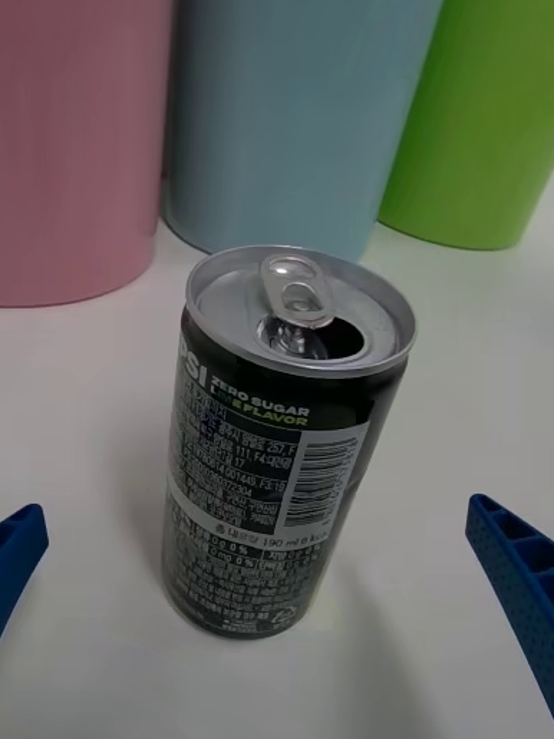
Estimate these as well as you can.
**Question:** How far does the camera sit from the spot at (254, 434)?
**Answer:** Around 11.7 cm

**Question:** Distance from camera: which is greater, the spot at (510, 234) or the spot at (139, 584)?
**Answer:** The spot at (510, 234)

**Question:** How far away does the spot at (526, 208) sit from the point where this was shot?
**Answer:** Around 44.1 cm

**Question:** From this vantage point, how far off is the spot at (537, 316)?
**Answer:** Around 37.4 cm

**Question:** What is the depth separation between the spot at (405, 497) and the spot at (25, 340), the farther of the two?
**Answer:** Around 4.1 cm

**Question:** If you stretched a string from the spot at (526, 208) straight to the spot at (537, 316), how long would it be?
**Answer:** Around 11.4 cm

